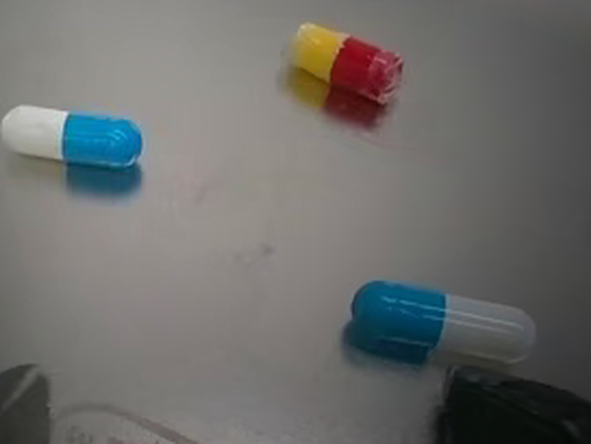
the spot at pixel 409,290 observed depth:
0.11m
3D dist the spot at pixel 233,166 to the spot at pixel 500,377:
0.05m
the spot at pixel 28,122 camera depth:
0.12m
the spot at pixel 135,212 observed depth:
0.12m
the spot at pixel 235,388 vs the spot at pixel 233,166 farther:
The spot at pixel 233,166
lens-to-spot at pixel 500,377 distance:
0.11m
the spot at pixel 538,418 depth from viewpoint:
0.09m
